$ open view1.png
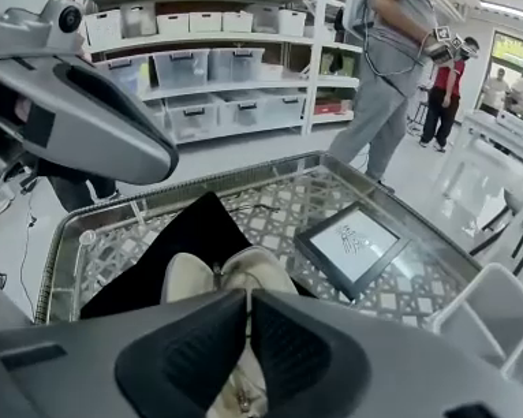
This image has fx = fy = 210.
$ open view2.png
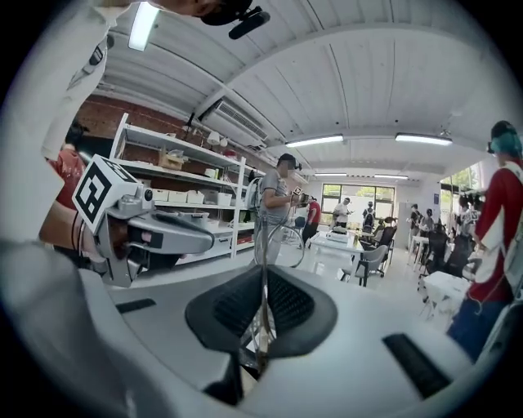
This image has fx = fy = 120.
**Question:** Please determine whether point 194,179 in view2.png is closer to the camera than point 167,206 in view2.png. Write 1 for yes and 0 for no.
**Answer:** 0

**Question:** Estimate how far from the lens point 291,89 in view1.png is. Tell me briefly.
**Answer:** Its depth is about 1.9 m.

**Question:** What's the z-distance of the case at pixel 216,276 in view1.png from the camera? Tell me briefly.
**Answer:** 0.2 m.

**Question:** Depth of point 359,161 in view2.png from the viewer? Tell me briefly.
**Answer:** It's 3.2 m away.

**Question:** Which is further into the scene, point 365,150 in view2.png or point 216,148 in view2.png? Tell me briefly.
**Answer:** The farther one is point 365,150 in view2.png.

